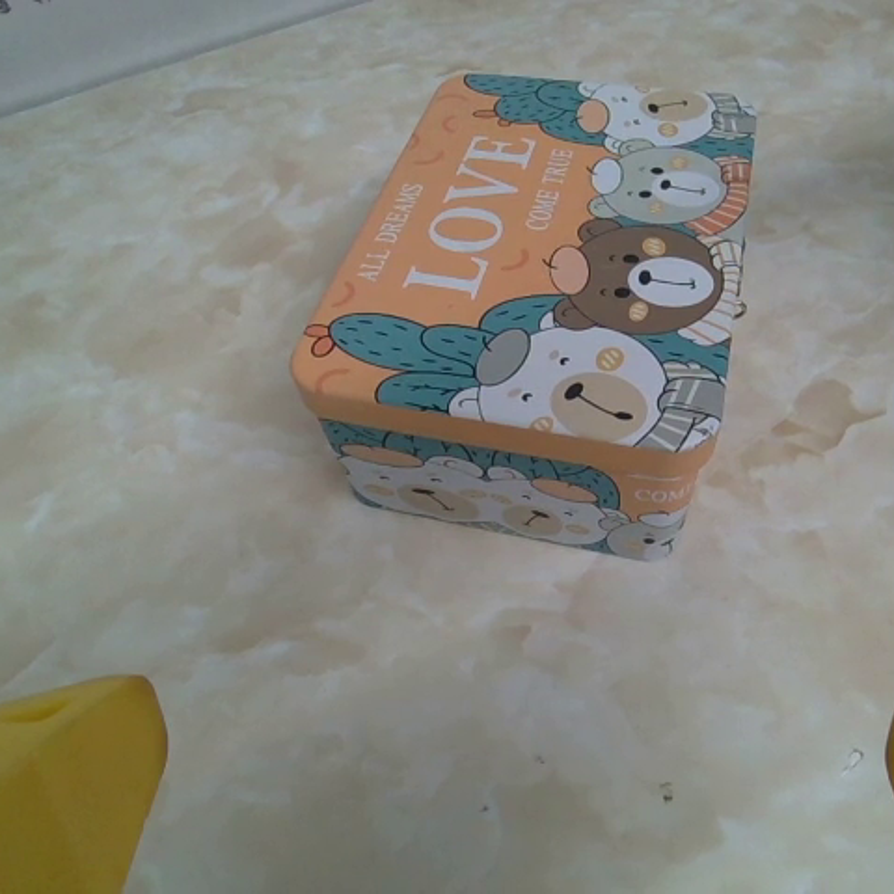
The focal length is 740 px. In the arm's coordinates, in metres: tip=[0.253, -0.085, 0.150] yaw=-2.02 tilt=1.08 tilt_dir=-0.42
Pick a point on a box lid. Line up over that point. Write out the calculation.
Box lid: at (533, 297)
Where the gripper would land: (544, 862)
Gap right in the picture ≈ -0.001 m
Gap up in the picture ≈ 0.147 m
Picture right, in the arm's axes = (cos(yaw), sin(yaw)) = (cos(-2.02), sin(-2.02)) = (-0.434, -0.901)
Picture up, in the arm's axes = (-sin(yaw), cos(yaw)) = (0.901, -0.434)
Move = gap right × picture right + gap up × picture up = -0.001 × (-0.434, -0.901) + 0.147 × (0.901, -0.434) = (0.133, -0.063) m
New position = tip + move = (0.253, -0.085) + (0.133, -0.063) = (0.386, -0.148) m
Length of the move = √(0.133² + (-0.063)²) = 0.147 m
Lined up already (within 0.02 m)? 0.147 ≥ 0.02, so no
